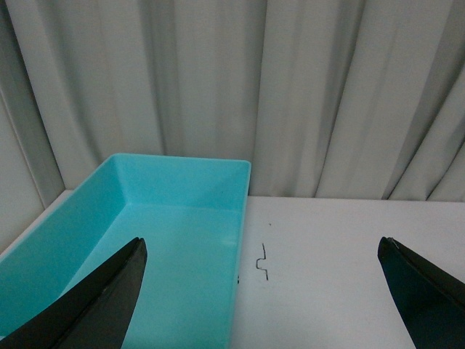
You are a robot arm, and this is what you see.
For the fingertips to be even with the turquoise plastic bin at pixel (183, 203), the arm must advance 36 cm.
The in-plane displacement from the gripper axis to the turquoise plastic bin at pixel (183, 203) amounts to 10 cm to the left and 24 cm down.
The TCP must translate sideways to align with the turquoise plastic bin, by 10 cm to the left.
